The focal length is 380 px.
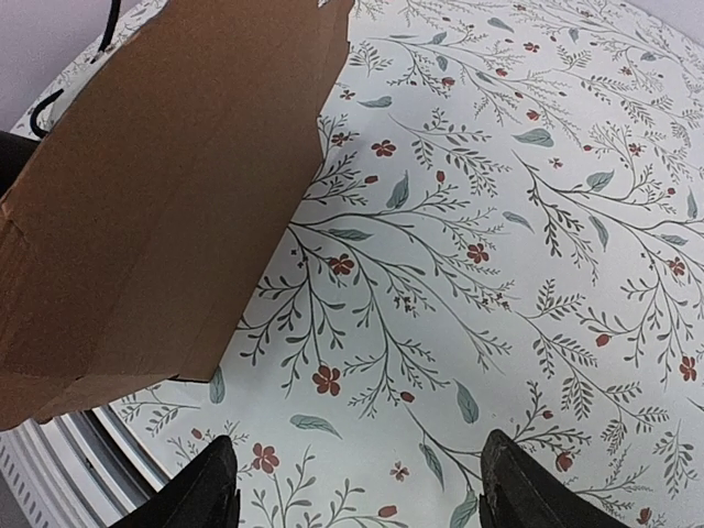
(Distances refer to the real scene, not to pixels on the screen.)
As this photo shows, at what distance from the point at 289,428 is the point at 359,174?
178 millimetres

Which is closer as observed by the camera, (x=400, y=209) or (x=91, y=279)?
(x=91, y=279)

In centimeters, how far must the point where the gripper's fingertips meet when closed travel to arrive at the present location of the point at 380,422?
11.8

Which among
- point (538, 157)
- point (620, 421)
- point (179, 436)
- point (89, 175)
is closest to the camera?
point (89, 175)

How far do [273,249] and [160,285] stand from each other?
0.121m

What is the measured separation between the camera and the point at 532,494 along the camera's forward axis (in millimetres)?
61

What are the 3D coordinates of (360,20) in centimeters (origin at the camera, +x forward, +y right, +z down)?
(34.1, 0.7, -25.6)

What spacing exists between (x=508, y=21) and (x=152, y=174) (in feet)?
1.278

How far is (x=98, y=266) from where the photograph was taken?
3.57 inches

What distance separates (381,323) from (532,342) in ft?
0.312

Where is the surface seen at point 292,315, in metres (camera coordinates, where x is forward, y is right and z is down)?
(0.234, -0.039, 0.034)

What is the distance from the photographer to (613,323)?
203 millimetres

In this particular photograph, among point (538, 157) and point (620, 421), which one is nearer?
point (620, 421)

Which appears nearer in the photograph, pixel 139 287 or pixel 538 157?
pixel 139 287

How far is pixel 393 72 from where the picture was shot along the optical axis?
0.303 m

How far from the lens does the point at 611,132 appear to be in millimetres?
255

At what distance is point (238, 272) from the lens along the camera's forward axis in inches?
7.98

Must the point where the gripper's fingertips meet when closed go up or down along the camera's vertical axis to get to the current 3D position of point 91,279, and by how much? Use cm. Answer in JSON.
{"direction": "up", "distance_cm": 4.8}

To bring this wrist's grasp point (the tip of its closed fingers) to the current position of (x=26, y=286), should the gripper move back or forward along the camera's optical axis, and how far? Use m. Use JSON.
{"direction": "back", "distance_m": 0.027}

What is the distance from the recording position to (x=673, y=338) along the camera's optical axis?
0.191 metres

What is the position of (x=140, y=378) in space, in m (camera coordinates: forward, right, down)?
(0.139, -0.092, 0.051)

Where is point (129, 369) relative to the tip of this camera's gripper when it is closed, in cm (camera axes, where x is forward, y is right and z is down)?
(3.1, -8.9, -1.1)

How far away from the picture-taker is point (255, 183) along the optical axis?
0.575ft

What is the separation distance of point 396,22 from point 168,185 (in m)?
0.331

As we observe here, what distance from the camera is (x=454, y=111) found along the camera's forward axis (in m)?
0.278

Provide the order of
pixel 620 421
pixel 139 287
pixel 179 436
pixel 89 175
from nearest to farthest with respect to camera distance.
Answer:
1. pixel 89 175
2. pixel 139 287
3. pixel 620 421
4. pixel 179 436

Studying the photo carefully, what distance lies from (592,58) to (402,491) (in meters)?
0.413
